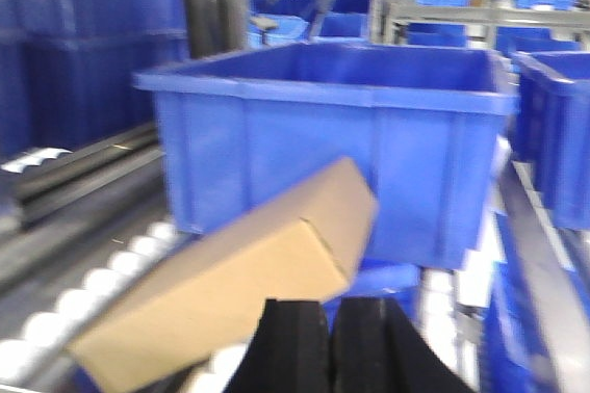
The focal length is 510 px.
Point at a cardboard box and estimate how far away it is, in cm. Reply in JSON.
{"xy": [229, 277], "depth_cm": 32.9}
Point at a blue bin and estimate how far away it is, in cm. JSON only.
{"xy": [335, 131], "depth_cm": 45.3}
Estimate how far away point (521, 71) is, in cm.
71.9
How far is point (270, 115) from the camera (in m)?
0.464
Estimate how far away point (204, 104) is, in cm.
47.9
